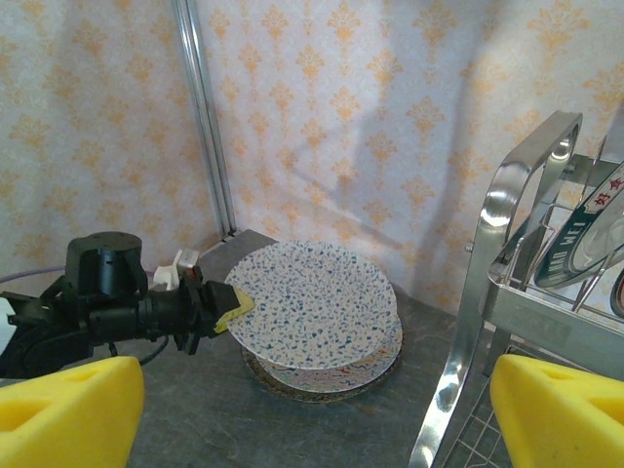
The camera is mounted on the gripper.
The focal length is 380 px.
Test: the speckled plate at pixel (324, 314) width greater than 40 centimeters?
No.
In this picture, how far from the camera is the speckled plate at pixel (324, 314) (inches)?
20.6 inches.
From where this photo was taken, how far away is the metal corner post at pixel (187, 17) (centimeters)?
73.4 centimeters.
